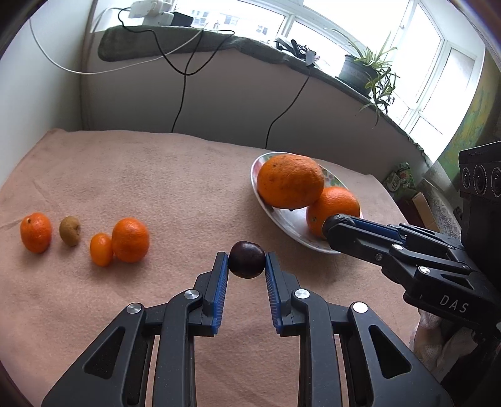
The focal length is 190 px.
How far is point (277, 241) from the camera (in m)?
0.211
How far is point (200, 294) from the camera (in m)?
0.079
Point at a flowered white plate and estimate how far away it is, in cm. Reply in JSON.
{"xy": [293, 216], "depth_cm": 24.3}
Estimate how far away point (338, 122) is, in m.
0.485
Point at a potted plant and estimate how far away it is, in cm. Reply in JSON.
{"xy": [362, 72], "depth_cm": 40.2}
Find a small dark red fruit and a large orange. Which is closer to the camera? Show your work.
Small dark red fruit: at (247, 257), depth ≈ 11.4 cm
Large orange: at (289, 180), depth ≈ 17.2 cm
Comparison: 11.4 < 17.2
Answer: small dark red fruit
